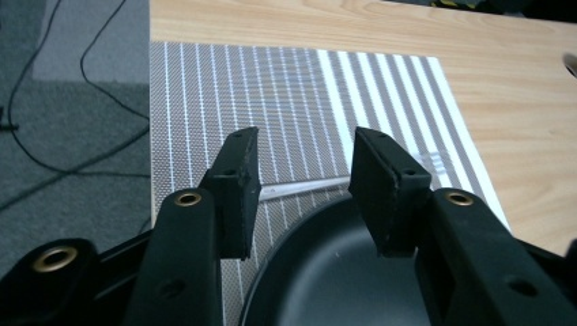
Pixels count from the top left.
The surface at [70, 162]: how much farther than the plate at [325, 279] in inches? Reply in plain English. The surface at [70, 162] is farther by 23.6 inches.
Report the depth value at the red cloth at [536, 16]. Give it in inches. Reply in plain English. This image doesn't seem to have a red cloth in it.
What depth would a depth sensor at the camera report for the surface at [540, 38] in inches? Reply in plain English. 16.7 inches or so.
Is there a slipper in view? No
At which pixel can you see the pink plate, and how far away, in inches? I can't see the pink plate here.
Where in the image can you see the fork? [300, 186]
